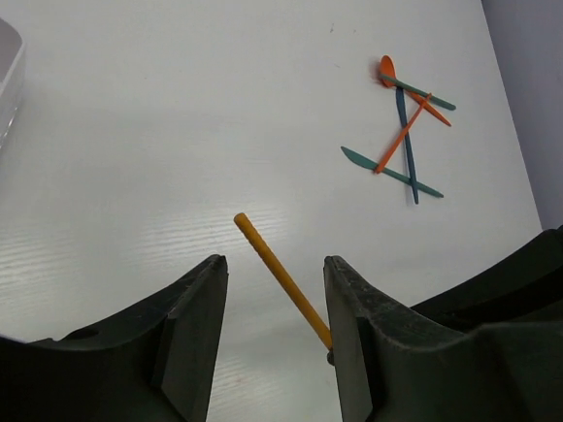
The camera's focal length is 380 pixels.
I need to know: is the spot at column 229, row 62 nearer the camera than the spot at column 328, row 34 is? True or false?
True.
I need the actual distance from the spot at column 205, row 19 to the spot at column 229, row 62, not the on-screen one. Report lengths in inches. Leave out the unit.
1.9
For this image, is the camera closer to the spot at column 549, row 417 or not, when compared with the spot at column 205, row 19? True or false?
True.
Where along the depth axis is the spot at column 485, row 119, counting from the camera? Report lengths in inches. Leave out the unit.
26.2
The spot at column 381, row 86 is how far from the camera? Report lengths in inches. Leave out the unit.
20.6
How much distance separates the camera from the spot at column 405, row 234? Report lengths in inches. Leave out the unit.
19.0
